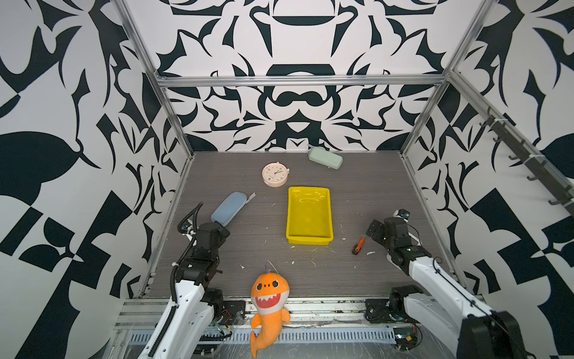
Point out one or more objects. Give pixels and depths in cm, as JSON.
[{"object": "orange shark plush toy", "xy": [270, 291], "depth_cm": 71.5}, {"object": "yellow plastic bin", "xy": [309, 217], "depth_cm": 99.4}, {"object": "mint green zipper case", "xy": [333, 160], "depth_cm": 117.4}, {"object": "blue zipper case", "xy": [229, 208], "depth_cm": 98.6}, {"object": "pink round alarm clock", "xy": [275, 174], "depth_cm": 110.2}]
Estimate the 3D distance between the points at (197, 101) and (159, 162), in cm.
32.2
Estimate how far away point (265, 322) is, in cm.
69.0
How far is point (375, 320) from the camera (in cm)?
71.6
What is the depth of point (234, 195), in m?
1.038
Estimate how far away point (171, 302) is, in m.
0.499
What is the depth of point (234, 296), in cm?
79.3
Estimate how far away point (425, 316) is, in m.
0.568
